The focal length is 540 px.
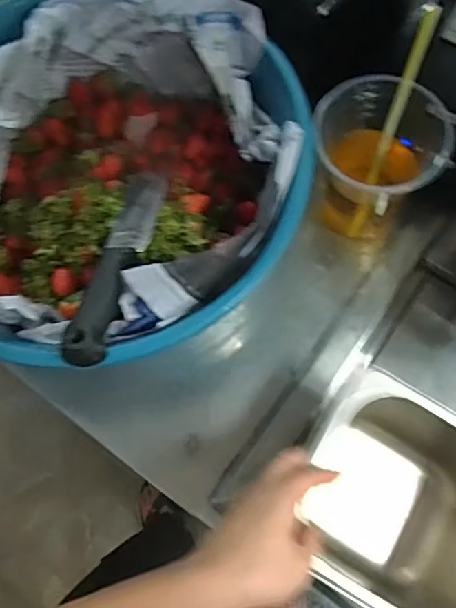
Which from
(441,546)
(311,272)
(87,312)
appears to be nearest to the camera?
(87,312)

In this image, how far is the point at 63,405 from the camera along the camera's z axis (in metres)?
0.535

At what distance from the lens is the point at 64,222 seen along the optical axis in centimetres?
51.0

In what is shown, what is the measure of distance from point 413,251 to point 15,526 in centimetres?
116.7

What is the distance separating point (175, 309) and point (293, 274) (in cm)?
18.2

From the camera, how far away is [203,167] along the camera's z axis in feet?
1.869

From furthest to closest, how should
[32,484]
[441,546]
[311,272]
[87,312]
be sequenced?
[32,484] → [311,272] → [441,546] → [87,312]

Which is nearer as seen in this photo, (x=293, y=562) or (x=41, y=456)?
(x=293, y=562)

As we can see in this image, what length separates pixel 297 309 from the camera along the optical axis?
0.555 metres

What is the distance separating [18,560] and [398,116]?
4.154 feet

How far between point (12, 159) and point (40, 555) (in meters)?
1.031

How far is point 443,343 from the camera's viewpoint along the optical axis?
1.826ft

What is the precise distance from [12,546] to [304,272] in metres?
1.102

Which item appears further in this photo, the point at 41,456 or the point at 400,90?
the point at 41,456

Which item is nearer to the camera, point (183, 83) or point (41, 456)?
point (183, 83)

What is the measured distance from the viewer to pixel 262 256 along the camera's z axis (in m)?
0.433

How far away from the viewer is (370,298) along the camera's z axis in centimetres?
55.5

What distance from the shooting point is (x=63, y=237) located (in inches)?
19.64

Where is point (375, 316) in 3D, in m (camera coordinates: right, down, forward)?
(0.150, 0.012, 0.549)

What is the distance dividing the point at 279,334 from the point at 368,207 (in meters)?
0.157

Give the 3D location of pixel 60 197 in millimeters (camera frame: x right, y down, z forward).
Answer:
(-160, -102, 524)

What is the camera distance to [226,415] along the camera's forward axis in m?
0.529

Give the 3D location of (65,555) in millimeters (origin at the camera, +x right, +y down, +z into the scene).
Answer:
(-378, 587, 1259)
